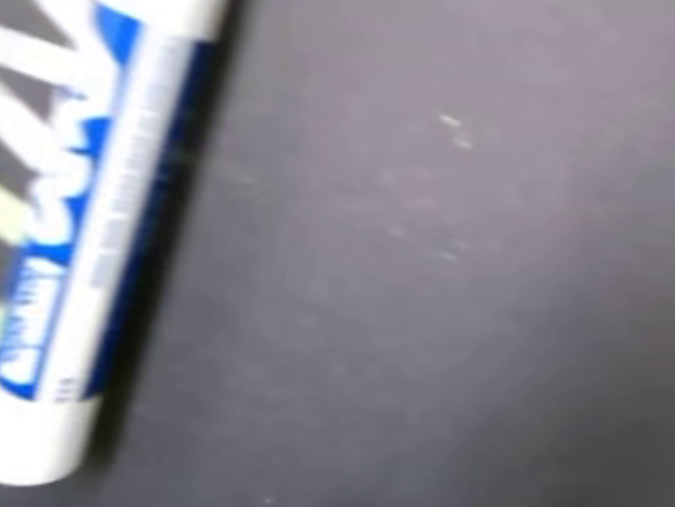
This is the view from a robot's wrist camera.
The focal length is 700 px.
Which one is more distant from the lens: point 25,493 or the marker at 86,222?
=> point 25,493
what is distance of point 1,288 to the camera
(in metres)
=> 0.14 metres
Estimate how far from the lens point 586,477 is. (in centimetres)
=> 12 centimetres
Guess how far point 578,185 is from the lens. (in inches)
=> 4 inches
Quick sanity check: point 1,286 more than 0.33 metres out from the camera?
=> no
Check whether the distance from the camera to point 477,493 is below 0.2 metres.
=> yes
